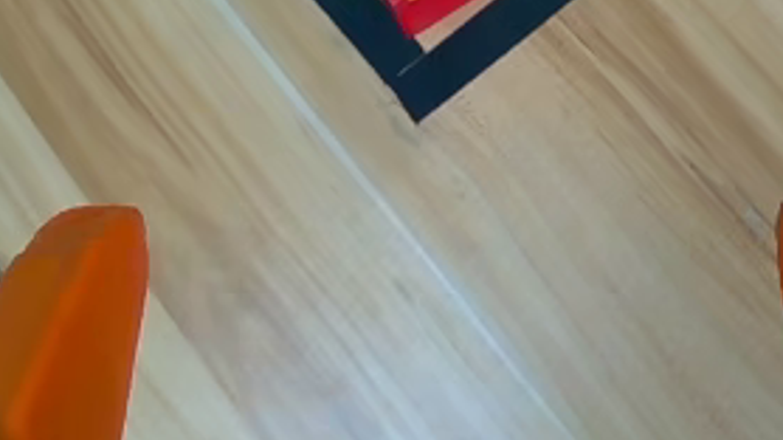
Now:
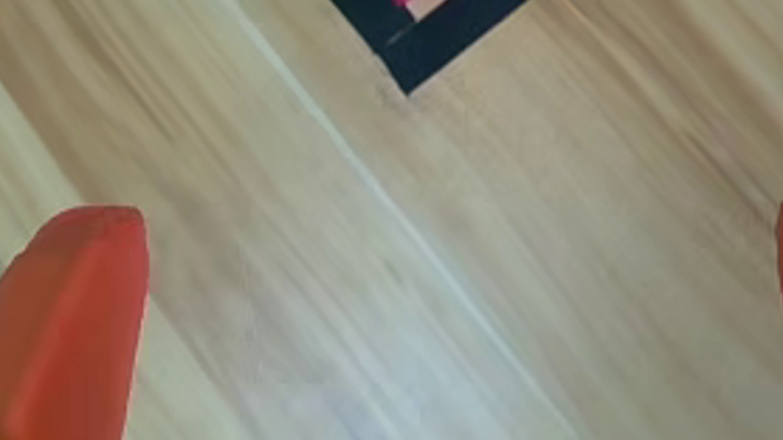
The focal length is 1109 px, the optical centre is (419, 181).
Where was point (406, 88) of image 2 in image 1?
[416, 117]
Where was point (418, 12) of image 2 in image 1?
[427, 44]
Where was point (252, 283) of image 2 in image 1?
[267, 304]
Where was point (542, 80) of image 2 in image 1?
[545, 108]
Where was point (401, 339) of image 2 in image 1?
[411, 357]
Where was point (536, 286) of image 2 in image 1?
[541, 305]
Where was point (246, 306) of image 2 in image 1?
[262, 325]
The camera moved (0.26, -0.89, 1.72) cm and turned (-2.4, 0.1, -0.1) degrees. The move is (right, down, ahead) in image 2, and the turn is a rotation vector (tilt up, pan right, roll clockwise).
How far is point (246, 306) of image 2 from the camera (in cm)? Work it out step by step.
Same point in image 1: (262, 325)
Lens distortion: small
With the camera's turn undone = (262, 325) rotated by (2.4, -0.1, 0.1) degrees = (261, 278)
Shift in y = 278 - 306 = -28 px
Pixels from centre = 278 - 181 = 97 px
Depth = (focal length * move down - pixels from centre * move ahead) / shift = (1109 * (-0.89) - 97 * 1.72) / (-28) = (-987.01 - 166.84) / (-28) = -1153.85 / (-28) = 41.2 cm
